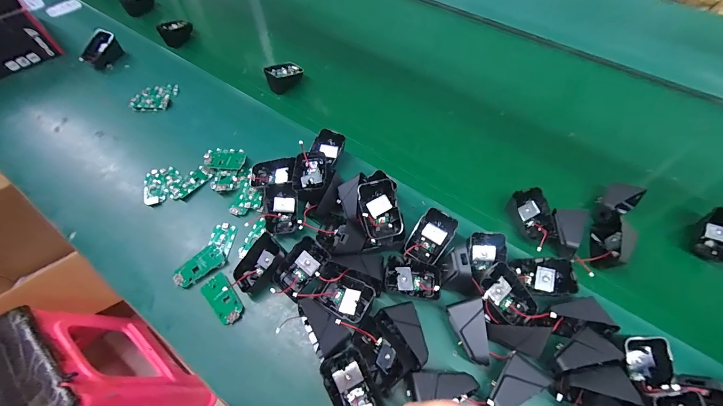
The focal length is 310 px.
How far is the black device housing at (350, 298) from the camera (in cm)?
35.5
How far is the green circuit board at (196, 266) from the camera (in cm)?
39.7
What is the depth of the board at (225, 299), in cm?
37.6
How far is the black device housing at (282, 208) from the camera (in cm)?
41.9
